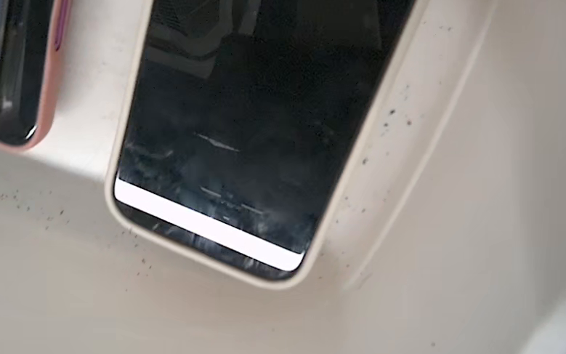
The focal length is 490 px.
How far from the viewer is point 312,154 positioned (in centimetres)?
15.5

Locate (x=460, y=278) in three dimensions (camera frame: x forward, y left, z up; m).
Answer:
(0.152, -0.048, -0.026)

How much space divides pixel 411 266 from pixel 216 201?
6.7 centimetres

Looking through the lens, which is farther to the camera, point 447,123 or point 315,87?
point 447,123

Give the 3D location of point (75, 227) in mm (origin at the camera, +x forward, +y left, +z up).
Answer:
(209, 93, -21)

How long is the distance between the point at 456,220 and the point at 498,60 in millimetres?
46

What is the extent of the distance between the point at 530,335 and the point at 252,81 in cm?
8.9

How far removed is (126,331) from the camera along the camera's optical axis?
19.1cm

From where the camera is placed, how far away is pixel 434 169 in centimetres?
17.8

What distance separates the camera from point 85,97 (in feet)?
0.610

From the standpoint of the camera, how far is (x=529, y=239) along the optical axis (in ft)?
0.434

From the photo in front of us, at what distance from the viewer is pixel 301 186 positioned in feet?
0.524

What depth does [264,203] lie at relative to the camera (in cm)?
16.2

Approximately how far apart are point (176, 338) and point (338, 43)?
0.404 feet

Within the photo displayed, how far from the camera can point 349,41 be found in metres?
0.140

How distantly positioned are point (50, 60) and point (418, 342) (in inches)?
5.77

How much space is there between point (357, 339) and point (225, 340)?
1.98 inches

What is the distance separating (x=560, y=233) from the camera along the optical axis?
0.405 ft

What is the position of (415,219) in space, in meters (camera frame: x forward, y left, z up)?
(0.181, -0.043, -0.012)
